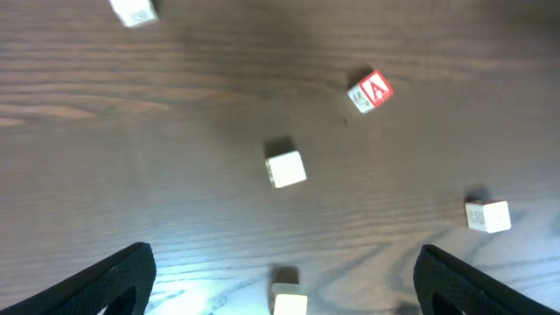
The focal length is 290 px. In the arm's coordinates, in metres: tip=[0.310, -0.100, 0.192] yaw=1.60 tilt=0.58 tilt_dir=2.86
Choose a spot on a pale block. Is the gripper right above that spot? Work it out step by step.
Pale block: pixel (284, 164)
Going straight down, the gripper lands at: (241, 208)
Offset right in the picture ≈ 0.038 m
Offset up in the picture ≈ 0.044 m
Picture right, in the arm's axes = (cos(yaw), sin(yaw)) = (cos(1.60), sin(1.60)) = (-0.029, 1.000)
Picture up, in the arm's axes = (-sin(yaw), cos(yaw)) = (-1.000, -0.029)
Move = offset right × picture right + offset up × picture up = 0.038 × (-0.029, 1.000) + 0.044 × (-1.000, -0.029) = (-0.045, 0.037) m
New position = tip + move = (0.310, -0.100) + (-0.045, 0.037) = (0.265, -0.063) m
Distance to move = √((-0.045)² + 0.037²) = 0.058 m
Lined up (within 0.02 m)? 0.058 ≥ 0.02, so no
